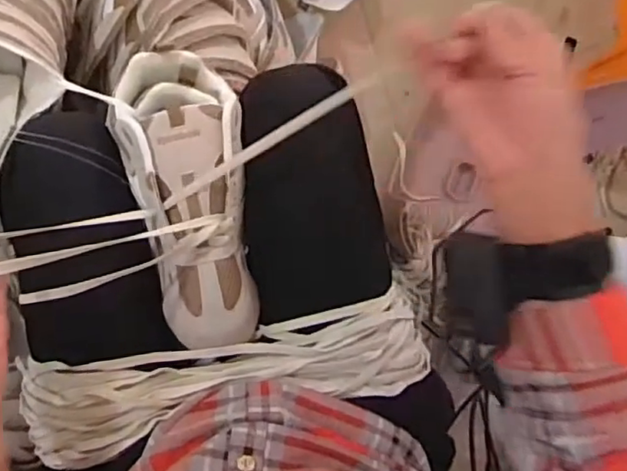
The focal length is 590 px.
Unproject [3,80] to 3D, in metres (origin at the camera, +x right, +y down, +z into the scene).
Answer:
(-0.304, -0.152, 0.545)

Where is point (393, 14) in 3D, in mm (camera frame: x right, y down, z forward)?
(113, -337, 960)

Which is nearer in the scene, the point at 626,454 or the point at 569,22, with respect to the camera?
the point at 626,454

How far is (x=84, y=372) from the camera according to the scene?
456 mm

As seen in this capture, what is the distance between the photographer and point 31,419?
0.468 meters

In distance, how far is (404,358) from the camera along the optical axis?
0.513 m

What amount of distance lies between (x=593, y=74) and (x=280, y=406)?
28.39 inches

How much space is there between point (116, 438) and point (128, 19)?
1.312 feet

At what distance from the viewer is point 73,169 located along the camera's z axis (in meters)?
0.583

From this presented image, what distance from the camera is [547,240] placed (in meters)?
0.379

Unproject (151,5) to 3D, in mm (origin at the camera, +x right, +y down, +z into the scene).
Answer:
(-158, -221, 564)

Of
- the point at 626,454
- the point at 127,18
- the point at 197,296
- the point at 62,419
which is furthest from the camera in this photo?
the point at 127,18

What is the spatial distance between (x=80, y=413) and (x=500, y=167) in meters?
0.350

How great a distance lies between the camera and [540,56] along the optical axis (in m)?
0.377

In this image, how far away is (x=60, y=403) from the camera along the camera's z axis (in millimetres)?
441

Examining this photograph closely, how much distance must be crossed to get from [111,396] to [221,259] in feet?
0.466

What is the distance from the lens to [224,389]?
1.489 ft

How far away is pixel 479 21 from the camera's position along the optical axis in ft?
1.288

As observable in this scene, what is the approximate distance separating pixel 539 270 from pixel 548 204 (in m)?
0.040

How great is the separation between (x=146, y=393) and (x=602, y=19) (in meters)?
0.887

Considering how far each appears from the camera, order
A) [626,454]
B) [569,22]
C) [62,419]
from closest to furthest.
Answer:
[626,454] < [62,419] < [569,22]

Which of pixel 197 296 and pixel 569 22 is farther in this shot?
pixel 569 22
